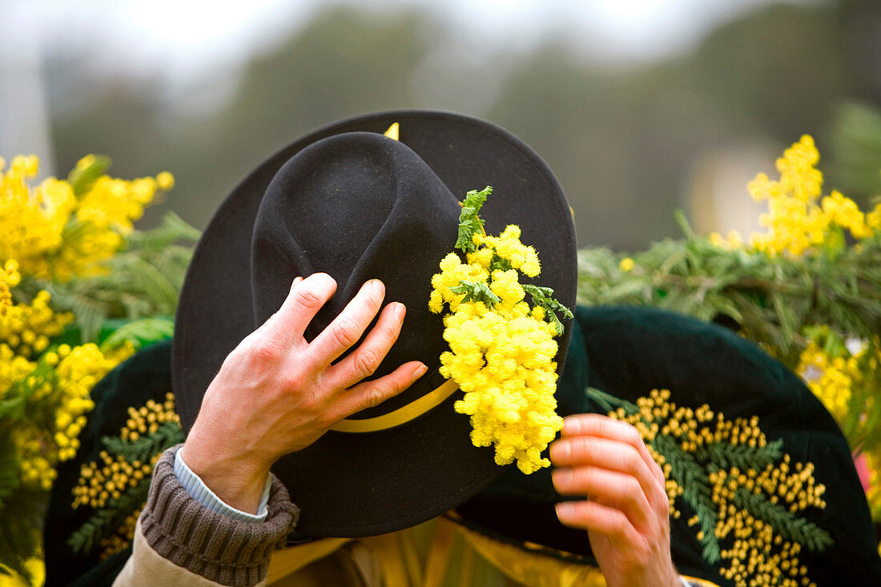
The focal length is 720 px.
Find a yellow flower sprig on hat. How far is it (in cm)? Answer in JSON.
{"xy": [500, 339], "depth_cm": 44.8}
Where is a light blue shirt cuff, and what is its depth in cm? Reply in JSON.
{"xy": [213, 499], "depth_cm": 51.8}
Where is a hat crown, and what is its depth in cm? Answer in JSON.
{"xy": [357, 238], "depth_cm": 50.7}
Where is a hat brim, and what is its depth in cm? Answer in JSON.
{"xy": [416, 445], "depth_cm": 54.9}
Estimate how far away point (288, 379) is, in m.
0.483
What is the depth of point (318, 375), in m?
0.490
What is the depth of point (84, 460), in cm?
75.0
